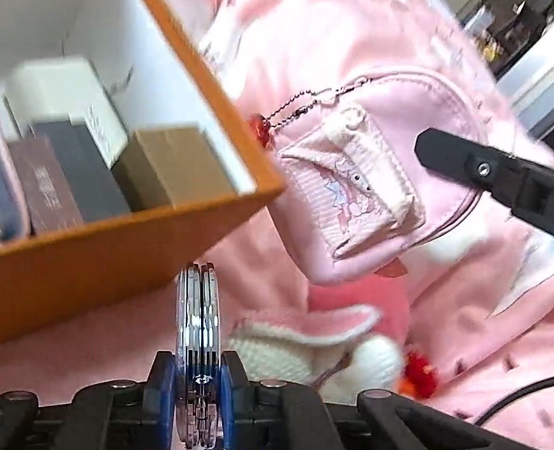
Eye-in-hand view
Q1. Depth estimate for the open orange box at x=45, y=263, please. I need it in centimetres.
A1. 15.4 centimeters

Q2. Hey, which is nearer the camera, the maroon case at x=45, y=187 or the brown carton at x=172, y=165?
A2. the maroon case

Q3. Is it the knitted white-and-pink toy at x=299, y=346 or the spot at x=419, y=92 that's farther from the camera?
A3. the knitted white-and-pink toy at x=299, y=346

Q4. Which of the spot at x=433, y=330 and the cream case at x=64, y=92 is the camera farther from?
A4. the spot at x=433, y=330

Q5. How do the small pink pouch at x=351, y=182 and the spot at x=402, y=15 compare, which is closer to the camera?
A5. the small pink pouch at x=351, y=182

